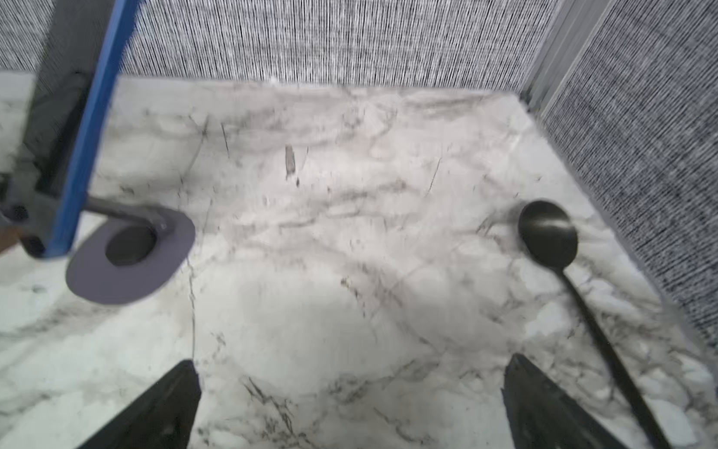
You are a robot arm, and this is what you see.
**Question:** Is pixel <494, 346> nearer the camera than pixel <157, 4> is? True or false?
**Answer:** True

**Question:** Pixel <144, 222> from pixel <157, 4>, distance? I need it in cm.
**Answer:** 30.9 centimeters

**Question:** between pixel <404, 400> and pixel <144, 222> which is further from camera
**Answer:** Pixel <144, 222>

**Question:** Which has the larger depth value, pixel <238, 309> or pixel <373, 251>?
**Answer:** Pixel <373, 251>

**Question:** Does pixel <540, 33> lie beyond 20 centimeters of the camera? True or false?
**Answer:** True

